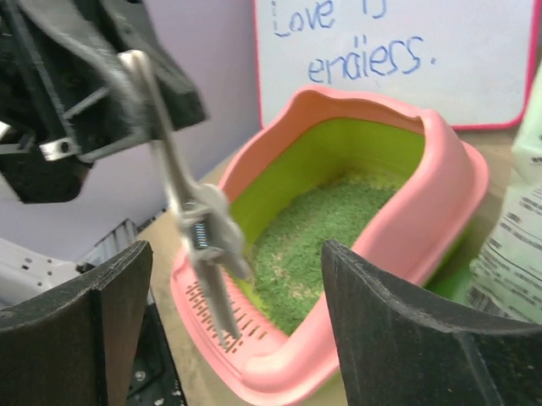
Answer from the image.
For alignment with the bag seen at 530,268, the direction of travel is right.
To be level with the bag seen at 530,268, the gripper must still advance 5 cm.
